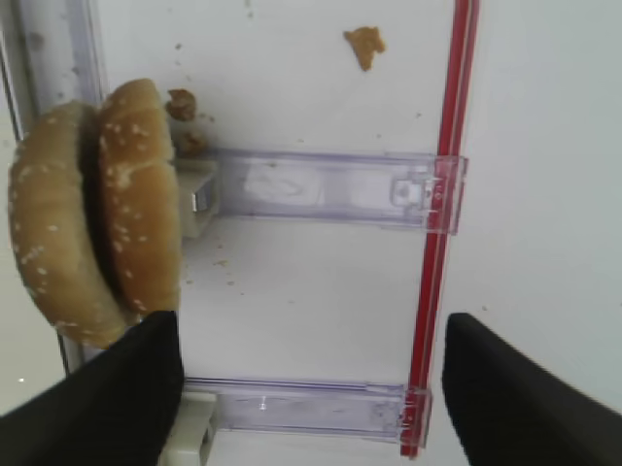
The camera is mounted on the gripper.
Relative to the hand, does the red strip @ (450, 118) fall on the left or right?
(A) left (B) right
(B) right
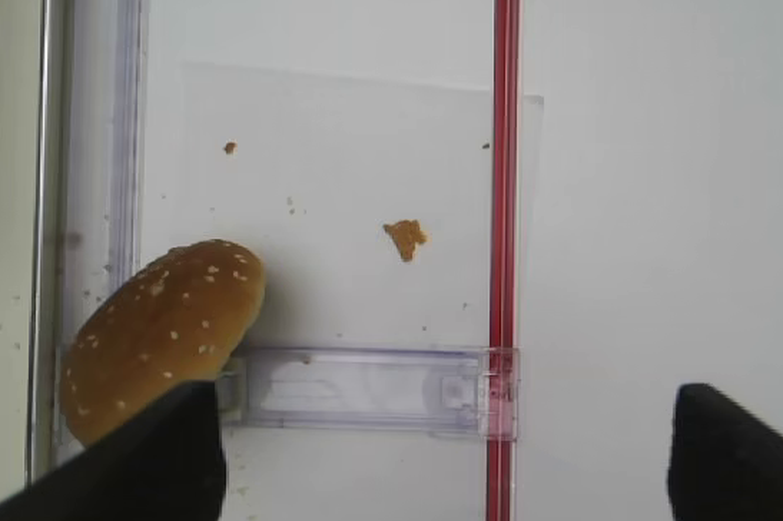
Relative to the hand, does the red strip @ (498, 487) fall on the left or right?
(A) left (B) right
(B) right
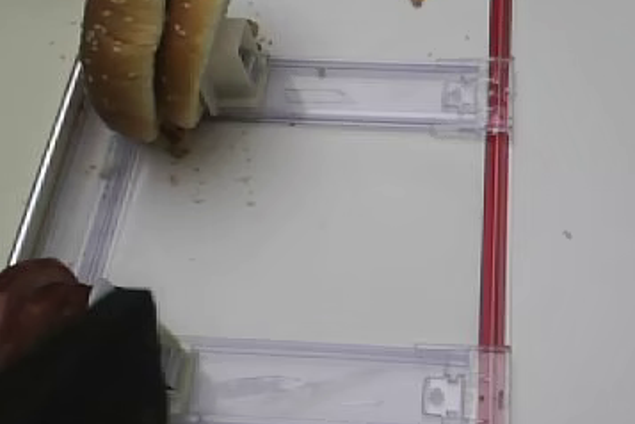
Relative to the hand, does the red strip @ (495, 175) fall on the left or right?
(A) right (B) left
(A) right
